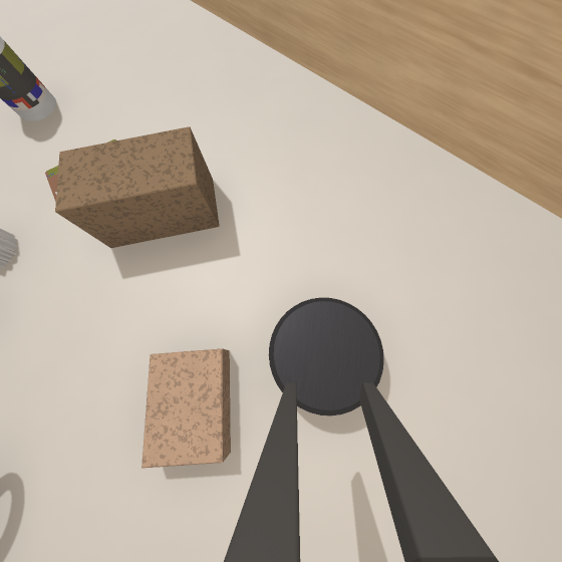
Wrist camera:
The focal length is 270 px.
Input: Work out how far the gripper fingertips are from the box at (188,408). Reply in plain English.
Output: Something like 130 mm.
Input: Which is closest to the pincers, the box at (137,188) or the can? Reply in plain English.
Output: the can
Input: In the robot's wrist image, does the tool tip move up or down to aim at the surface at (536,481)? Reply in plain English.
Output: Looks like down.
